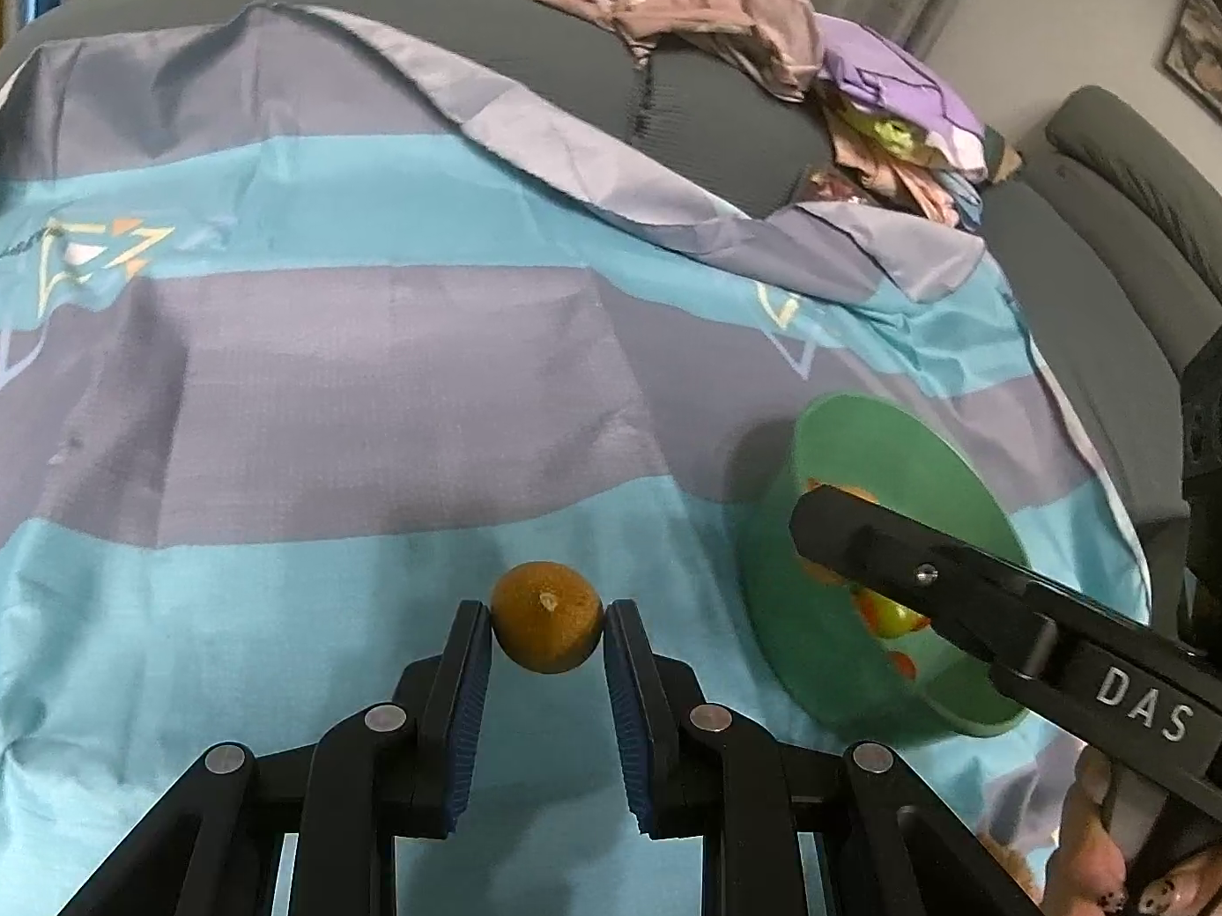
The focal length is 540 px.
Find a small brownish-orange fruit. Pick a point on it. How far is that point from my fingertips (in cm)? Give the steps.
Where the fingertips would meet: pixel (550, 618), depth ≈ 13.1 cm
Small brownish-orange fruit: pixel (546, 617), depth ≈ 11.5 cm
Ahead = object depth − fingertip depth = 11.5 − 13.1 = -1.6 cm
Right of the fingertips ≈ -0.1 cm
Down from the fingertips ≈ -0.4 cm
Straight-line distance = √(ahead² + right² + down²) = √((-1.6)² + (-0.1)² + (-0.4)²) = 1.7 cm
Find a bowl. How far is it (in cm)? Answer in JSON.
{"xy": [890, 437], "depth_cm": 29.3}
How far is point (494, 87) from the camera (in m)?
0.405
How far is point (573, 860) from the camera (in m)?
0.152
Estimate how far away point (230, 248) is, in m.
0.305
